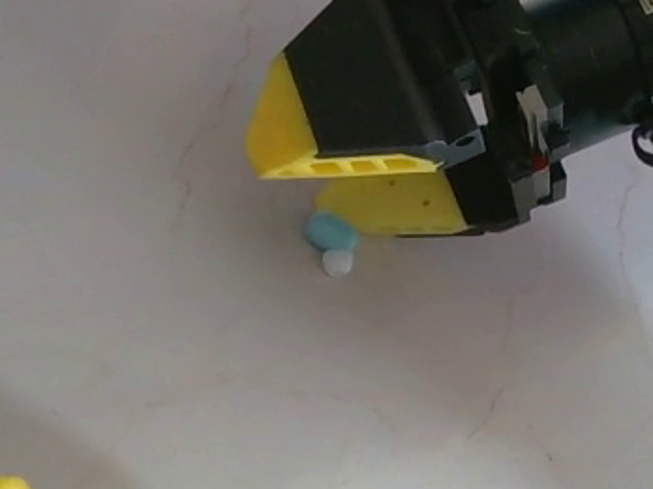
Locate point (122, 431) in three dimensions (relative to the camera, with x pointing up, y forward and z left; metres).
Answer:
(-0.056, 0.228, 0.061)

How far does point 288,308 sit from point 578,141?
0.123m

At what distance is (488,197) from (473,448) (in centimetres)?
10.2

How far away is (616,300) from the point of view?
40.6 centimetres

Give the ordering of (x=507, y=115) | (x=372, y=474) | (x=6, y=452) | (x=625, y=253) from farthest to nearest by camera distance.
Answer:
(x=625, y=253), (x=372, y=474), (x=507, y=115), (x=6, y=452)

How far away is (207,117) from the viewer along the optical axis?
12.46 inches

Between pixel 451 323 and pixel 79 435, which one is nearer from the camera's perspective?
pixel 79 435

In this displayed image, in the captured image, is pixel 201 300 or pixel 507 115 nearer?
pixel 507 115

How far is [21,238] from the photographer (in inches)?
9.63

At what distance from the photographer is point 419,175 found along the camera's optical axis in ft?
1.010

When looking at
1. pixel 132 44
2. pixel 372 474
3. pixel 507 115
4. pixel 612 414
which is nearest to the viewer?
pixel 507 115

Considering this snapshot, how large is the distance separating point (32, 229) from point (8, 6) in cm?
10.1

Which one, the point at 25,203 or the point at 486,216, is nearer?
the point at 25,203

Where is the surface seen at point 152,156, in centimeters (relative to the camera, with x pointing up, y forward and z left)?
(3.4, 29.0, 6.6)

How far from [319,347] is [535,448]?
0.357 feet

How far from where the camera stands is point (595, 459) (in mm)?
327

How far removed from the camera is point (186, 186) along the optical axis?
11.44 inches

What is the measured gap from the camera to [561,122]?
238mm

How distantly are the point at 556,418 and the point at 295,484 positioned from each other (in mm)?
140

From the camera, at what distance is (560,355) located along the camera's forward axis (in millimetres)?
354

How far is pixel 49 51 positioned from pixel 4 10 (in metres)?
0.023

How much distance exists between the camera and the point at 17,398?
0.217 m

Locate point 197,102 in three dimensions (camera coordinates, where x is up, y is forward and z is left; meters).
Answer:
(0.060, 0.319, 0.054)
